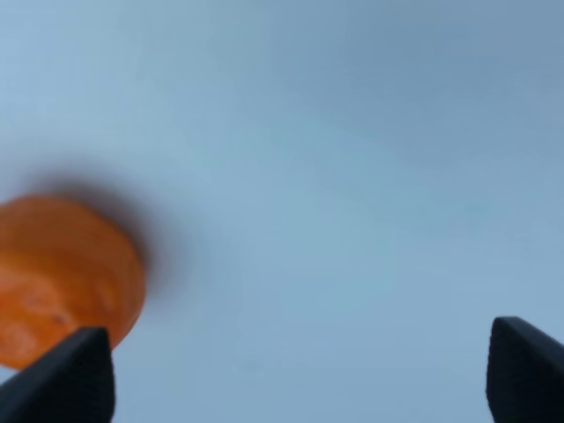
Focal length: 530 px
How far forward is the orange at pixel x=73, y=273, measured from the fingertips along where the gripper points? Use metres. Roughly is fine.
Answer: 0.08 metres ahead.
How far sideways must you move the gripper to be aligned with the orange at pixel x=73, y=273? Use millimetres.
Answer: It comes to 81 millimetres to the left.
